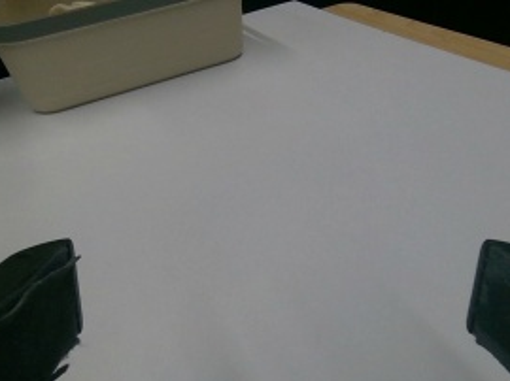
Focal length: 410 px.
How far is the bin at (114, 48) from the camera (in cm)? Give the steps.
Real size ~ 23.7 cm
Opposite edges: (0, 56), (237, 56)
Size in the image = 237 - 0 = 237 px
Depth = focal length * real size / size in the image = 410 * 23.7 / 237 = 41.0 cm
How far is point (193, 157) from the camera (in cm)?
32.8
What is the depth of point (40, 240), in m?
0.27
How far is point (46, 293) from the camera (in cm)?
7.1
